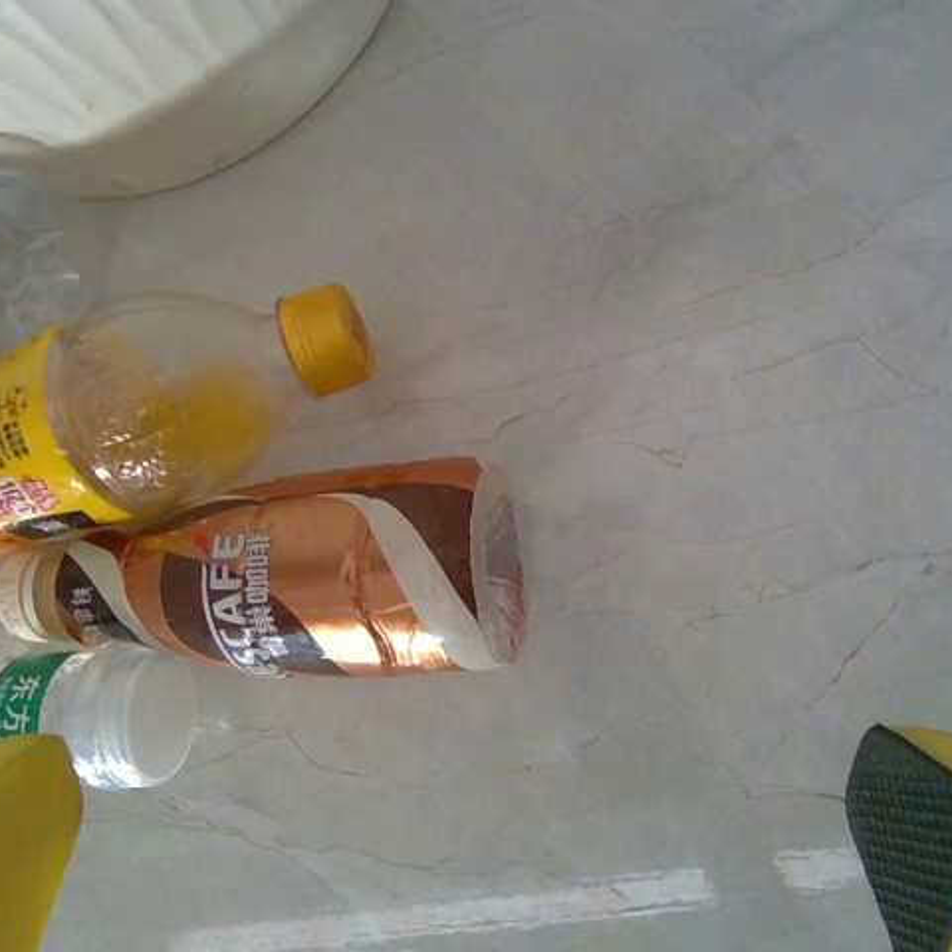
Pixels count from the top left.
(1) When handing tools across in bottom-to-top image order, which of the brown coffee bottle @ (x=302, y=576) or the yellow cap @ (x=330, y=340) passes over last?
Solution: the yellow cap
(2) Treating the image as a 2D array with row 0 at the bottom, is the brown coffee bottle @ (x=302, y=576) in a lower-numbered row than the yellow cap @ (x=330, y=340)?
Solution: yes
